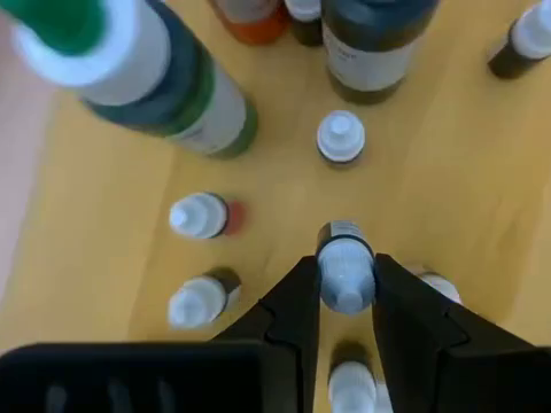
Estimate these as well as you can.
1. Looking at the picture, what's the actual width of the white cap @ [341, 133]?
16mm
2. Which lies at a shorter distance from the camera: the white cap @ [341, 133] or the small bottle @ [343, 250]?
the small bottle
